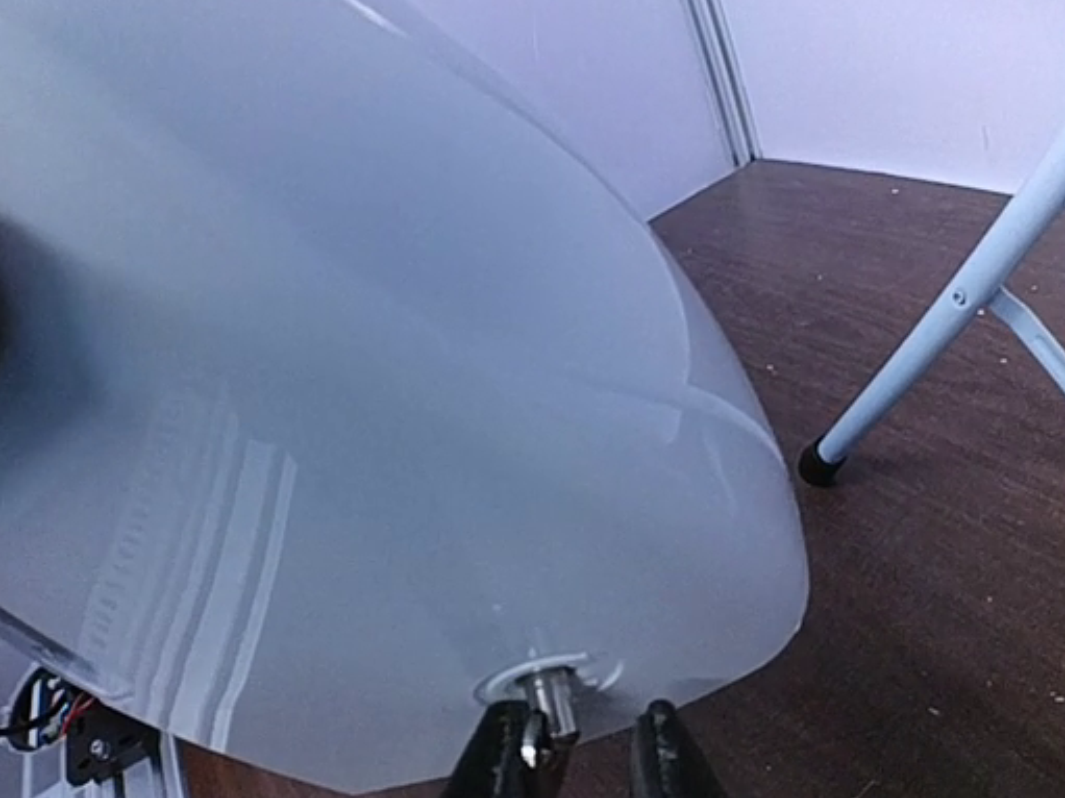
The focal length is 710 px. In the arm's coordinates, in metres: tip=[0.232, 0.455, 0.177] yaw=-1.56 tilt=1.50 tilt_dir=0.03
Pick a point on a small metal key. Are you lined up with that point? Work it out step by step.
Small metal key: pixel (555, 692)
Going straight down, the gripper lands at: (580, 730)
Error right in the image ≈ 0.000 m
Error up in the image ≈ 0.000 m
Image right, in the arm's axes = (cos(yaw), sin(yaw)) = (cos(-1.56), sin(-1.56)) = (0.011, -1.000)
Image up, in the arm's axes = (-sin(yaw), cos(yaw)) = (1.000, 0.011)
Move = error right × image right + error up × image up = 0.000 × (0.011, -1.000) + 0.000 × (1.000, 0.011) = (0.000, 0.000) m
Target = tip + move = (0.232, 0.455) + (0.000, 0.000) = (0.232, 0.455) m
Distance to move = √(0.000² + 0.000²) = 0.000 m
Lined up (within 0.02 m)? 0.000 < 0.02, so yes
